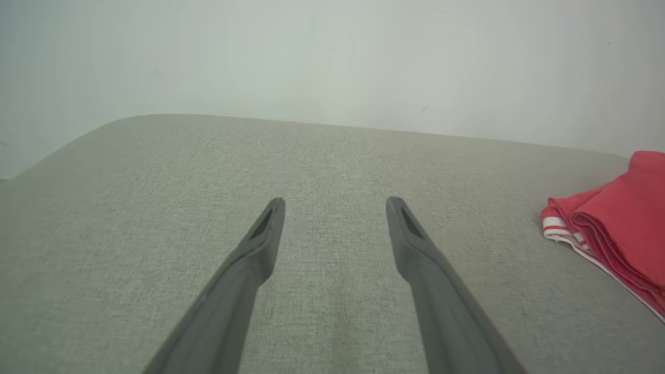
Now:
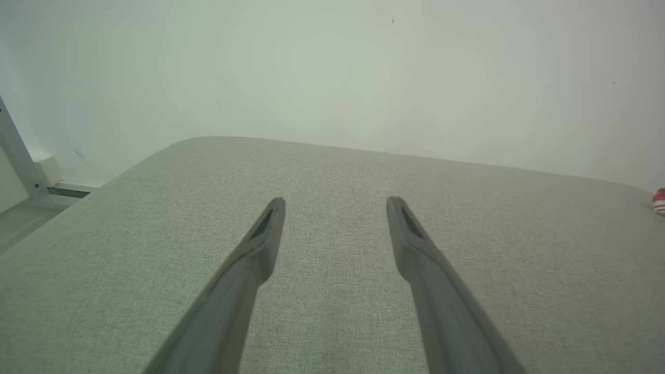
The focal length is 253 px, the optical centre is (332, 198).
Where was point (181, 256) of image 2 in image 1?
[65, 297]
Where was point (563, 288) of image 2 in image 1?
[580, 299]
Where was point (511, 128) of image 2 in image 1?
[499, 95]
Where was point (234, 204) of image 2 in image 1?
[153, 210]
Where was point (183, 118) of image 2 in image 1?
[118, 94]
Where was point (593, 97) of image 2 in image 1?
[586, 59]
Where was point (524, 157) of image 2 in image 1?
[511, 127]
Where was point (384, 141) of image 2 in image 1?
[358, 113]
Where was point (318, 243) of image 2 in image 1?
hidden
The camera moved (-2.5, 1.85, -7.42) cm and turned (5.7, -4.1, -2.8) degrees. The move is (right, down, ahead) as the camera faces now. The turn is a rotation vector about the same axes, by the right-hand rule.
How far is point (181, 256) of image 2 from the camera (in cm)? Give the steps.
Same point in image 1: (65, 297)
Lens distortion: too large to triangulate
Estimated depth: about 23.7 cm
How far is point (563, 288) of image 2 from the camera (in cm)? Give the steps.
Same point in image 1: (580, 299)
Lens distortion: too large to triangulate
Estimated depth: about 24.0 cm
